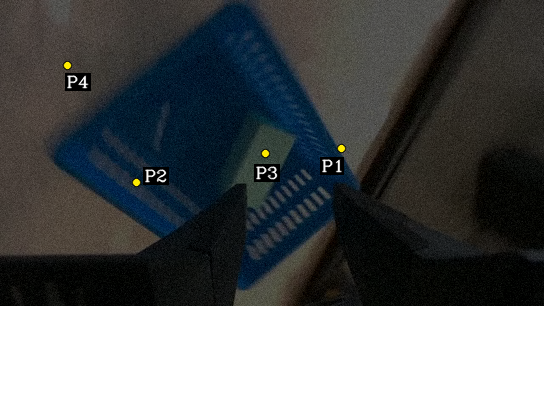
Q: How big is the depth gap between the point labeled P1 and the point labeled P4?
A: 0.111 m
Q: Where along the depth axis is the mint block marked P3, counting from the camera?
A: 0.198 m
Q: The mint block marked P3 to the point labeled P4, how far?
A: 0.133 m
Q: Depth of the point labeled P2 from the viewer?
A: 0.164 m
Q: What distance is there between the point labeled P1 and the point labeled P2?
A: 0.186 m
